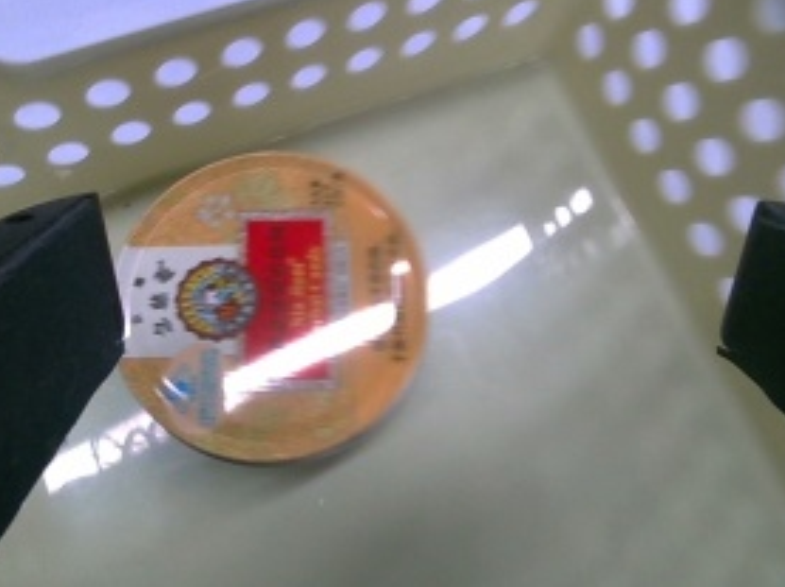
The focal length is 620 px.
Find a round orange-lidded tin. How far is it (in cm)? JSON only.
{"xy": [273, 270], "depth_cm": 13.6}
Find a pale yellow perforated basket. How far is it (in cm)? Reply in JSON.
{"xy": [576, 89], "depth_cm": 17.4}
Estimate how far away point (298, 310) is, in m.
0.134
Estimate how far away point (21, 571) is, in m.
0.137
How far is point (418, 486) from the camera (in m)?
0.148
